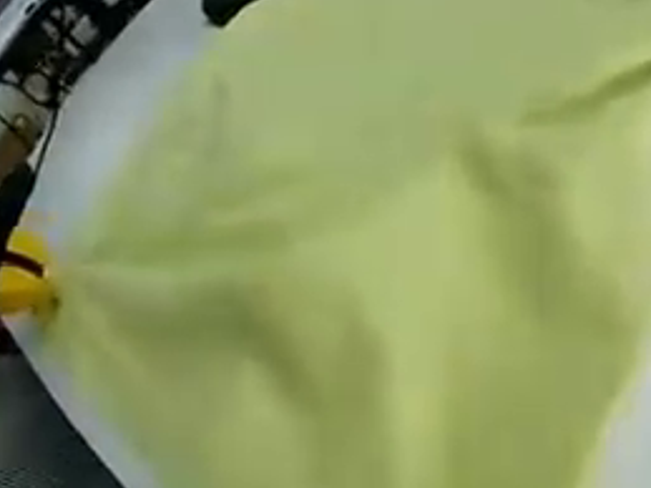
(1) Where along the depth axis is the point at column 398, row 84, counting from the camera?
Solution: Maybe 22.5 centimeters.
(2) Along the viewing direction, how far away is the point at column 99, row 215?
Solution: Roughly 32.8 centimeters.
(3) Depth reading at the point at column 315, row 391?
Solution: It's about 16.4 centimeters away.
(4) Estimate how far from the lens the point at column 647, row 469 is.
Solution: It's about 10.2 centimeters away.
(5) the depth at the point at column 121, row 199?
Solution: Roughly 31.7 centimeters from the viewpoint.
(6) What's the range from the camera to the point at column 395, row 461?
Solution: 13.6 centimeters or so.
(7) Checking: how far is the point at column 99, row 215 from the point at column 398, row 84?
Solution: Around 20.9 centimeters, point to point.
